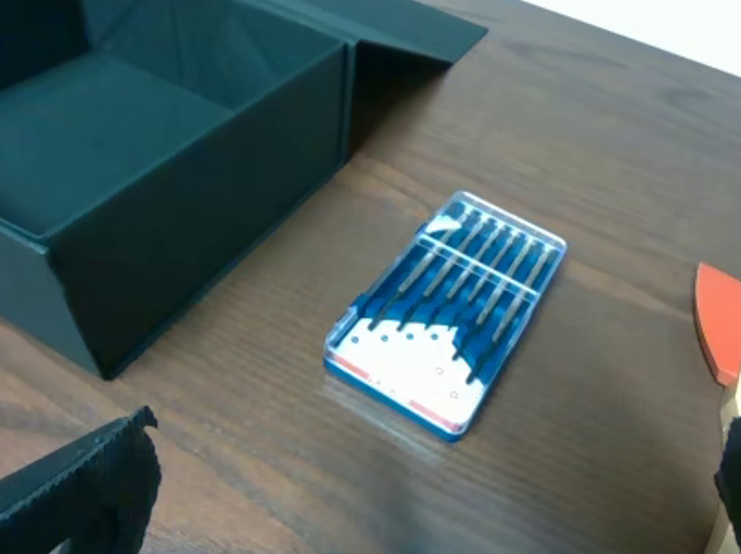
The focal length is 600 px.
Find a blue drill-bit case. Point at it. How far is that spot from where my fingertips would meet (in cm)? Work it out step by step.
Where the fingertips would meet: at (432, 467), depth: about 9.5 cm
Blue drill-bit case: at (425, 335), depth: about 27.4 cm
Forward = object depth - fingertip depth = 27.4 - 9.5 = 17.9 cm
Right of the fingertips: about -0.4 cm
Down from the fingertips: about 0.5 cm
Total distance = sqrt(forward^2 + right^2 + down^2) = sqrt(17.9^2 + (-0.4)^2 + 0.5^2) = 17.9 cm
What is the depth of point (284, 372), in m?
0.252
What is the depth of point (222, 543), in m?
0.202
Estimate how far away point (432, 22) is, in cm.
50.6
